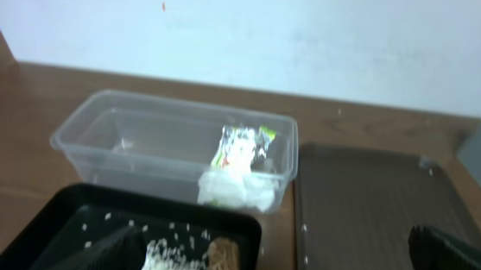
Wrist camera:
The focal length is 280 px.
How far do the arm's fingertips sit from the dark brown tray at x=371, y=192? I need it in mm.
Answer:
Distance is 431 mm.
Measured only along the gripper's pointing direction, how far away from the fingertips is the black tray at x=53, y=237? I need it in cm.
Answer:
About 18.6 cm, forward only.
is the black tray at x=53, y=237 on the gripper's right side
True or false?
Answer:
false
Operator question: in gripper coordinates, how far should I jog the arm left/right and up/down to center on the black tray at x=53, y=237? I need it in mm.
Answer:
The sideways and vertical offset from the gripper's axis to the black tray at x=53, y=237 is 282 mm to the left and 191 mm down.
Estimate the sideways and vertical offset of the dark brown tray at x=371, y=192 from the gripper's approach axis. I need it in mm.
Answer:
It's 163 mm to the right and 226 mm down.
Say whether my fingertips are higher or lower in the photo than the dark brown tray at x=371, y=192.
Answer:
The fingertips are lower in the photo.
